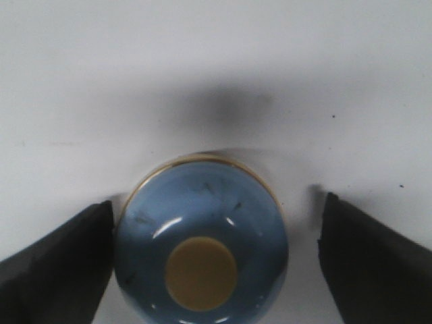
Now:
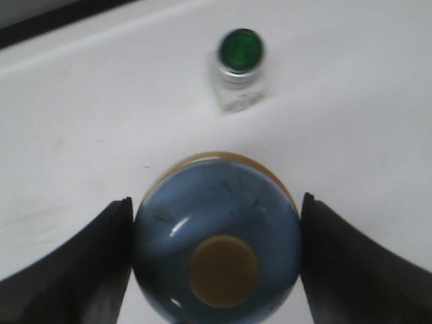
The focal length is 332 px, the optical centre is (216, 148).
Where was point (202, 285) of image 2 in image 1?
moved
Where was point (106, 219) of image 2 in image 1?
on the gripper
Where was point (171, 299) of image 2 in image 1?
moved
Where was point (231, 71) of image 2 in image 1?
out of view
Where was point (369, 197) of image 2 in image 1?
out of view
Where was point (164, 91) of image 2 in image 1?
out of view
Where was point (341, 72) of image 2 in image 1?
out of view
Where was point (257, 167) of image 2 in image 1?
moved
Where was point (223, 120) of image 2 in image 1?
out of view
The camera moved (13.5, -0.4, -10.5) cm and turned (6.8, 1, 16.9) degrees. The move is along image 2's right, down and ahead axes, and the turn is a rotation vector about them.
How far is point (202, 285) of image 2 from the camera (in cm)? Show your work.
Same point in image 1: it moved, so can't triangulate
Estimated depth ~ 9.2 cm
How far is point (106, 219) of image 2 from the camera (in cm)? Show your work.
Same point in image 1: it moves with the camera, so can't triangulate
Estimated depth ~ 9.9 cm
